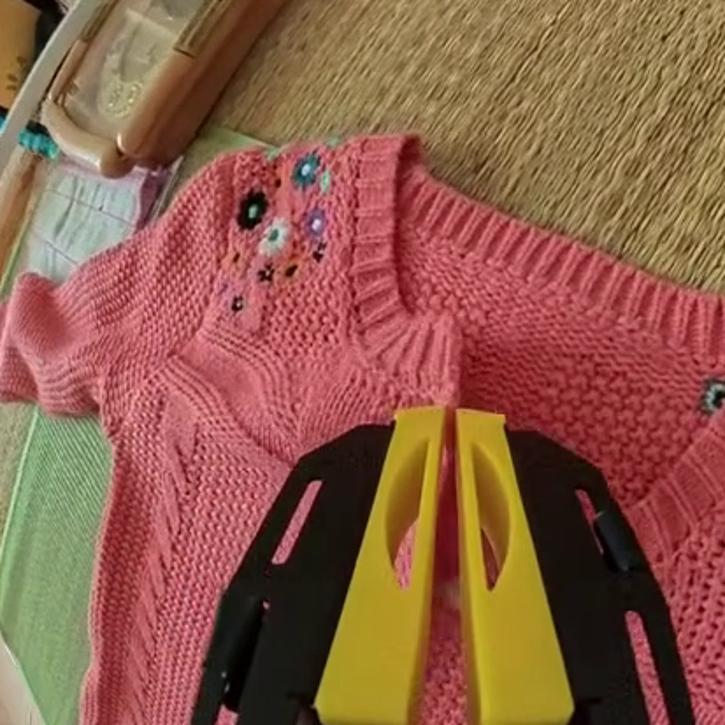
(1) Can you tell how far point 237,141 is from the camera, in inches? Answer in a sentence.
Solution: The range from the camera to point 237,141 is 13.7 inches.
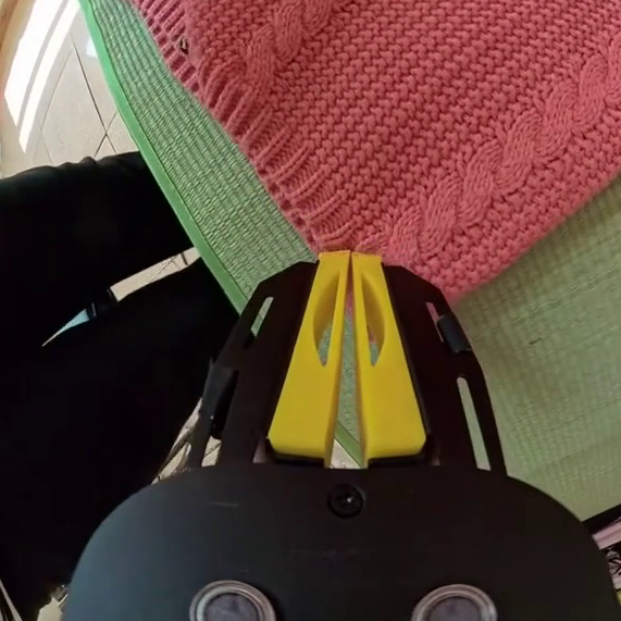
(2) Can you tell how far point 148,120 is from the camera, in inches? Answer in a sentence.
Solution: The range from the camera to point 148,120 is 7.2 inches.
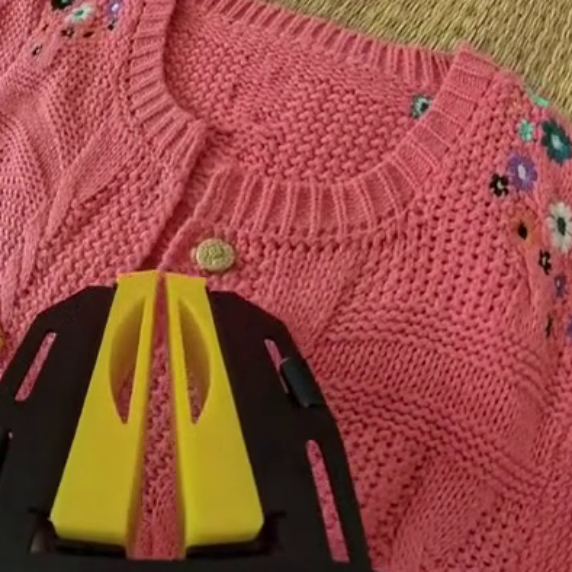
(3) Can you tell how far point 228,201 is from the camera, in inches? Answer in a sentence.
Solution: The range from the camera to point 228,201 is 7.4 inches.
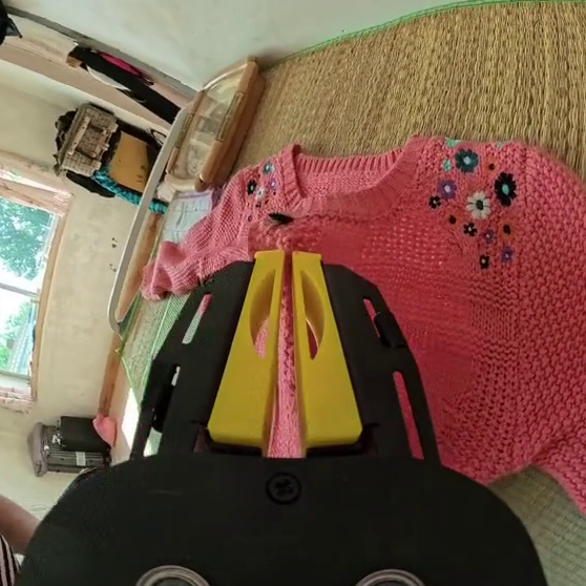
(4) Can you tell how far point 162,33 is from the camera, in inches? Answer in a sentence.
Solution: The range from the camera to point 162,33 is 19.3 inches.
